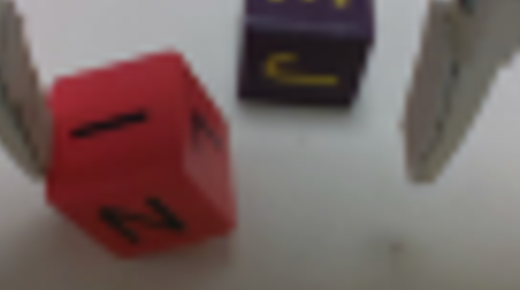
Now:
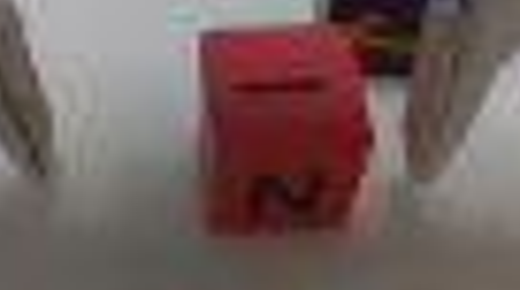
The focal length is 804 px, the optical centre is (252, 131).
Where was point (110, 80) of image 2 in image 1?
hidden
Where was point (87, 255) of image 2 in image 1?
[18, 284]
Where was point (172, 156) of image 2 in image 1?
hidden
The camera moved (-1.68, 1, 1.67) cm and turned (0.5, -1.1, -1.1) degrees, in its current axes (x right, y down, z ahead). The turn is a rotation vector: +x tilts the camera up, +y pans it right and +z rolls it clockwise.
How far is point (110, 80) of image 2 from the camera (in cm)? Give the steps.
In image 1: hidden, so can't triangulate
Depth ≈ 20.7 cm
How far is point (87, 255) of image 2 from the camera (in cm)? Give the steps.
In image 1: (18, 284)
Lens distortion: small
Without the rotation = (18, 284) rotated by (-0.5, 1.1, 1.1) degrees = (31, 286)
Disparity in x = 31 - 87 = -56 px
Pixels from centre = 31 - 252 = -221 px
Depth = (focal length * move right - pixels from centre * move ahead) / disparity = (804 * (-1.68) - (-221) * 1.67) / (-56) = (-1350.72 - (-369.07)) / (-56) = -981.65 / (-56) = 17.5 cm
